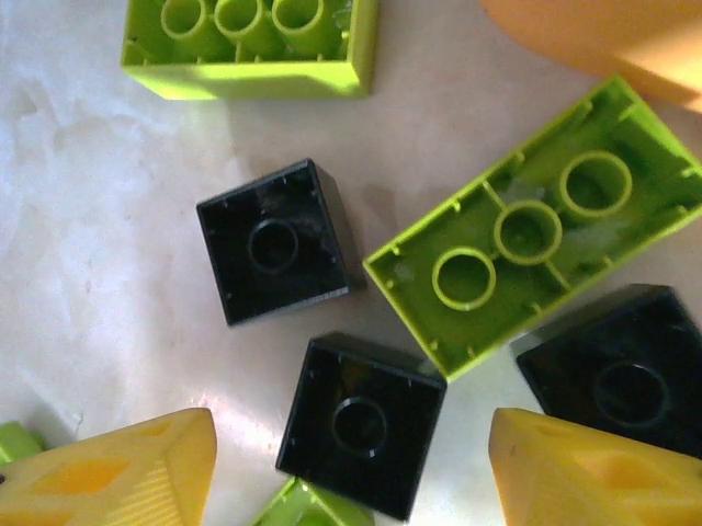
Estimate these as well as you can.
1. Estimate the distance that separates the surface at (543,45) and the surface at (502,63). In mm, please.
13 mm
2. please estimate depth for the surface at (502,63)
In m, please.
0.111 m
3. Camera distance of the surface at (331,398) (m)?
0.098 m
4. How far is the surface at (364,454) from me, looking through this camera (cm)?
9.4 cm
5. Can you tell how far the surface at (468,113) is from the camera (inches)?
4.5 in
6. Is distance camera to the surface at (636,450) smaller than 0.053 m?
No
